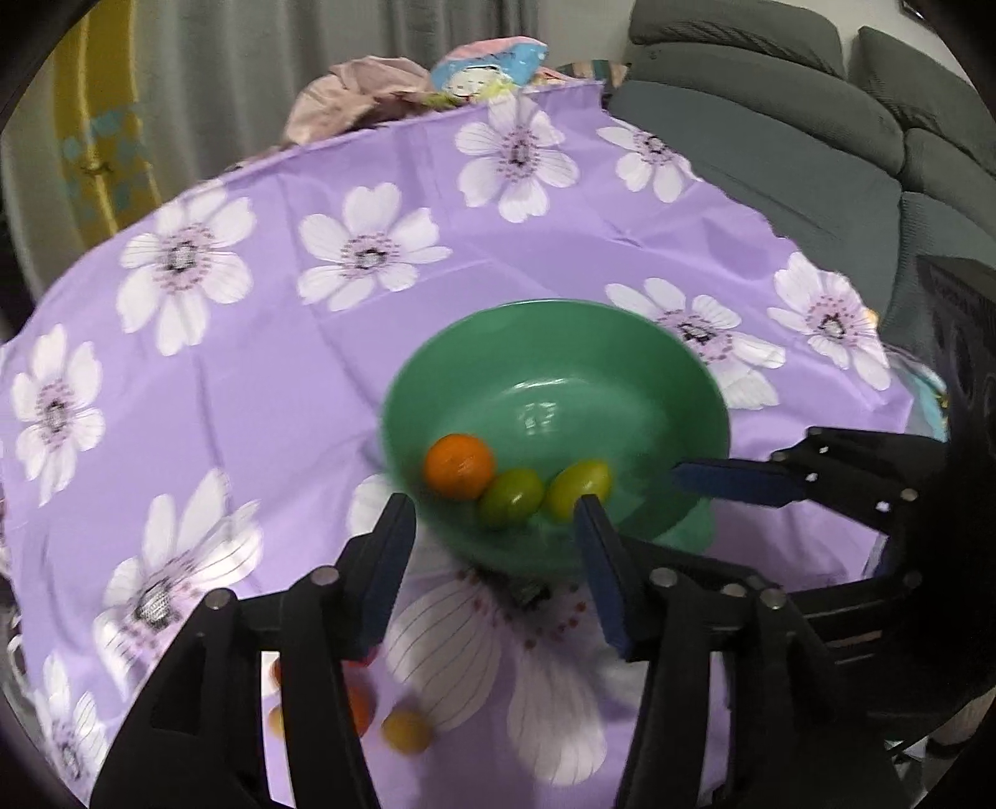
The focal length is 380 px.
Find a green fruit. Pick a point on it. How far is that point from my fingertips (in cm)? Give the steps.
Where the fingertips would meet: at (498, 506), depth ≈ 13.1 cm
Green fruit: at (589, 476), depth ≈ 22.0 cm
Ahead = object depth - fingertip depth = 22.0 - 13.1 = 8.9 cm
Right of the fingertips ≈ 5.4 cm
Down from the fingertips ≈ 0.6 cm
Distance = √(ahead² + right² + down²) = √(8.9² + 5.4² + 0.6²) = 10.4 cm
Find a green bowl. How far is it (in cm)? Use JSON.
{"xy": [554, 383], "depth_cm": 30.6}
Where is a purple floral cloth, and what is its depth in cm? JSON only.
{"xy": [195, 386], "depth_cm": 35.1}
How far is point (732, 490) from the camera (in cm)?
13.2
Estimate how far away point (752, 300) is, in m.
0.458
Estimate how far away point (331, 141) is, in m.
0.413
